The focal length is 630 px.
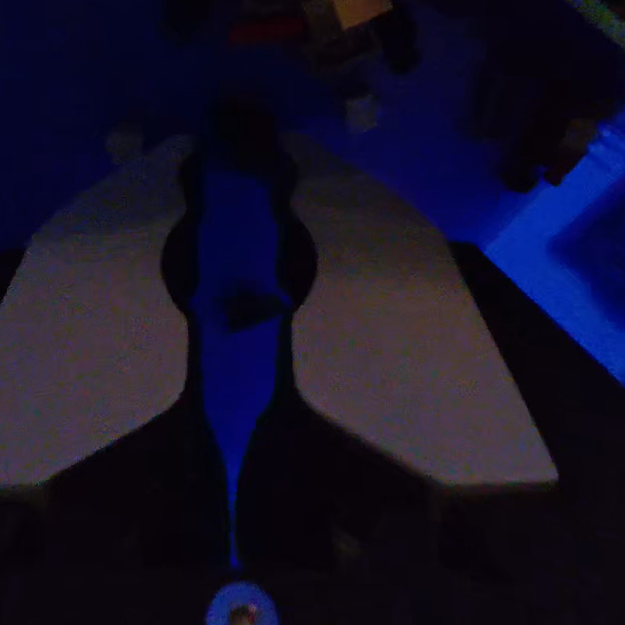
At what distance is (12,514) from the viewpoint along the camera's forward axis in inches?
2.47

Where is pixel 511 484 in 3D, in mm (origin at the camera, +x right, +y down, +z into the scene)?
(19, 16, 70)

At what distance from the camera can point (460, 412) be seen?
0.249 feet

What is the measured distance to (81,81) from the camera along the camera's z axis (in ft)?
0.417

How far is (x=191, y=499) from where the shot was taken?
0.529 feet

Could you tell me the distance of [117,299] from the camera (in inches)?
3.25

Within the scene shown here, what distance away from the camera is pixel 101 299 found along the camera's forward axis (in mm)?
82

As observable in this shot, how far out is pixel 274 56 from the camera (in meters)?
0.129

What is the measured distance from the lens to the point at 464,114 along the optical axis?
0.467 feet

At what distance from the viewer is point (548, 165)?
0.478ft
